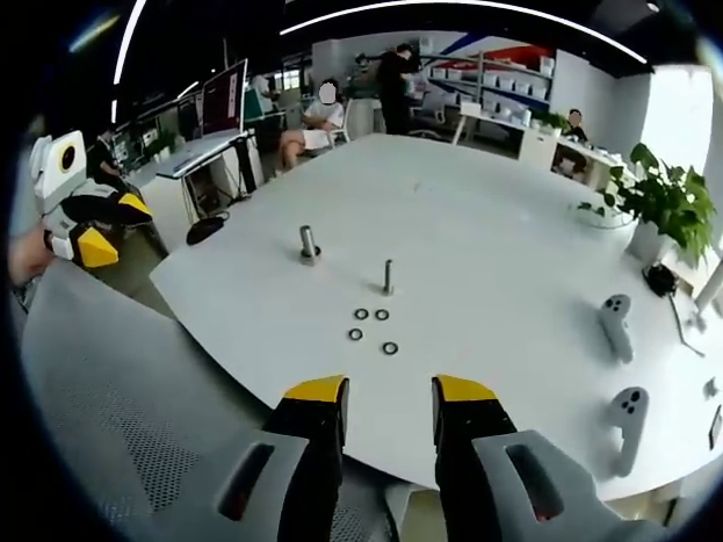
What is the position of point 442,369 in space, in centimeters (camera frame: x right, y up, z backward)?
(9.1, -11.3, -25.3)

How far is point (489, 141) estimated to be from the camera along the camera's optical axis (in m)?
3.712

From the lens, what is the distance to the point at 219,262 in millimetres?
422

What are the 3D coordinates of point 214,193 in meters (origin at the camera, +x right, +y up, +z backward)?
(-1.690, 0.871, -2.333)

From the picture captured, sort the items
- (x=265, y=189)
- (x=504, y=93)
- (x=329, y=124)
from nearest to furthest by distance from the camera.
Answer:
(x=265, y=189), (x=329, y=124), (x=504, y=93)

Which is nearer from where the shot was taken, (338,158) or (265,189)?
(265,189)

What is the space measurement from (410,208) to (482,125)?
460.4cm

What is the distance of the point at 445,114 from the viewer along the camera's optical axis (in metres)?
3.683

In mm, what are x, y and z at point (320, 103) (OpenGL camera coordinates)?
(-418, 1588, -1933)

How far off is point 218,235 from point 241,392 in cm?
38.5

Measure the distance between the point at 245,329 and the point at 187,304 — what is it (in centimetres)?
14.9

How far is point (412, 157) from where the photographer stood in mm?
794

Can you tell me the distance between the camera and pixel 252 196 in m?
0.629

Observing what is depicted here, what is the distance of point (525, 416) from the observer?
192mm

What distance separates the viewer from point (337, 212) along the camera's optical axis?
516 mm

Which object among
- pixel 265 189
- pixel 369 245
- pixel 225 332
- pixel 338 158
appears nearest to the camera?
pixel 225 332

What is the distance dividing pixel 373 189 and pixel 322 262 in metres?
0.288

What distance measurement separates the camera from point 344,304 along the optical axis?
33.4 centimetres

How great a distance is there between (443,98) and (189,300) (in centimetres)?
560.1

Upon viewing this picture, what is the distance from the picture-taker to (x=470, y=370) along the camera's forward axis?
0.247 metres

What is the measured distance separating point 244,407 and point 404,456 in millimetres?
188

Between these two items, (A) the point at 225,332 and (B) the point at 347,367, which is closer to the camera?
(B) the point at 347,367

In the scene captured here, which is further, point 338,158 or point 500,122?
point 500,122
